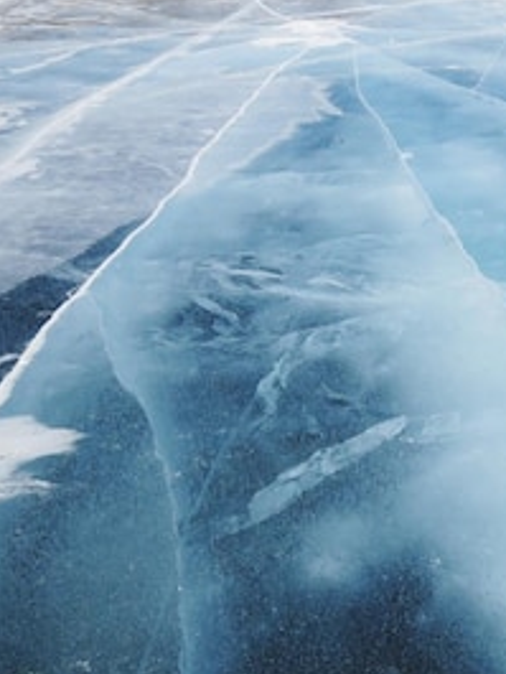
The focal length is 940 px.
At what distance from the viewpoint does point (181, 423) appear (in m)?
2.35

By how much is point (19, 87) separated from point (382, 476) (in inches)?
153

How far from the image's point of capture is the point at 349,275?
9.88 ft

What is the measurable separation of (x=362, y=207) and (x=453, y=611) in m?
2.04

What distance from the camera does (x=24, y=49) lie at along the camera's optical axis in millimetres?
6088

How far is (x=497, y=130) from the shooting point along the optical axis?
4209 mm

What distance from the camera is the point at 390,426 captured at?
2283 millimetres

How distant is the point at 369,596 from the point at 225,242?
1.78 m

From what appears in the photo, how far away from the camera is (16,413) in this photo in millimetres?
2424

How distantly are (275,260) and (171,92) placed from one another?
2162mm

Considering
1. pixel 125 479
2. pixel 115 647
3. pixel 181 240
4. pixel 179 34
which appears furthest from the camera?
pixel 179 34

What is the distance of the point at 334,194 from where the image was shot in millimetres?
3646

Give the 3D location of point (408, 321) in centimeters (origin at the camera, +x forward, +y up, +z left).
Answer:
(272, 4, -45)

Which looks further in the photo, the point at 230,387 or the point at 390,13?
the point at 390,13

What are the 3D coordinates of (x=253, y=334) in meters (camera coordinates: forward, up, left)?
(2.73, 0.01, 0.00)

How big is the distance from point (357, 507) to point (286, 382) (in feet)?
1.78

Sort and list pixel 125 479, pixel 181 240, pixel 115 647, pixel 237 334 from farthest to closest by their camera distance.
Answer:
pixel 181 240 → pixel 237 334 → pixel 125 479 → pixel 115 647

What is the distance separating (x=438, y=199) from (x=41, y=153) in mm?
1790

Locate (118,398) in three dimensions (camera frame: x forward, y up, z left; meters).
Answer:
(2.47, -0.16, 0.35)

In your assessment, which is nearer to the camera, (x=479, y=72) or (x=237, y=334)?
(x=237, y=334)

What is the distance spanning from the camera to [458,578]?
71.2 inches

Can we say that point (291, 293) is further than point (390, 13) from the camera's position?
No

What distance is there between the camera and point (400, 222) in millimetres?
3363
